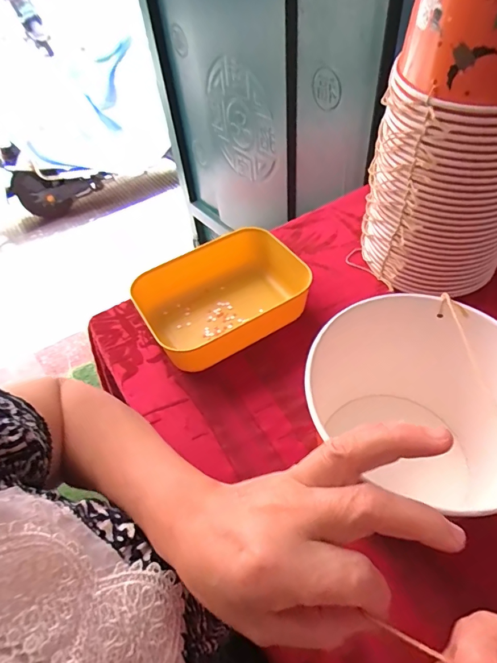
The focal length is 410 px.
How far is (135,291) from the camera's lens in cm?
49.2

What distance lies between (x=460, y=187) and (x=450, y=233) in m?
0.054

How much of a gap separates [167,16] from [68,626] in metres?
1.228

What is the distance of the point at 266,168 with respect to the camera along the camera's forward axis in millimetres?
967

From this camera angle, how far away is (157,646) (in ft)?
0.722

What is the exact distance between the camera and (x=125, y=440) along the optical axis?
1.024 feet

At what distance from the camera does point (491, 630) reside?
0.545ft

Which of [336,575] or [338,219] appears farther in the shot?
[338,219]

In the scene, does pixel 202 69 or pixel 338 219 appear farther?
pixel 202 69

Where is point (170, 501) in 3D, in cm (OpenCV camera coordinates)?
(-4.9, 10.8, 25.8)

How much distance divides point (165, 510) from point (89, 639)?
7.4cm

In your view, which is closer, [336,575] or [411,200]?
[336,575]

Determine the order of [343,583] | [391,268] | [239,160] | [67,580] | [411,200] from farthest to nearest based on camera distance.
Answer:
[239,160] → [391,268] → [411,200] → [67,580] → [343,583]

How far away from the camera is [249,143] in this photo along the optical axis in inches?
38.96

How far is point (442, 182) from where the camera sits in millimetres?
403

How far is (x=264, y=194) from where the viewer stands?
1.184m

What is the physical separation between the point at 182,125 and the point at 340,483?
49.82 inches

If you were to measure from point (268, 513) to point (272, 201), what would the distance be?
1.121 meters

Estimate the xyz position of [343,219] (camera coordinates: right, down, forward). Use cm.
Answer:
(14.5, -17.2, 62.7)

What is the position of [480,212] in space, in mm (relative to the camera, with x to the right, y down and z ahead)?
(250, -128, 440)

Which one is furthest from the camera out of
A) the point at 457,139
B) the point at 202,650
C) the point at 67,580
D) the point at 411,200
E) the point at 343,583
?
the point at 411,200

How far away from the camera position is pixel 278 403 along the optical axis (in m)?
0.427

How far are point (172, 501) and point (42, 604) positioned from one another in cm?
8.5
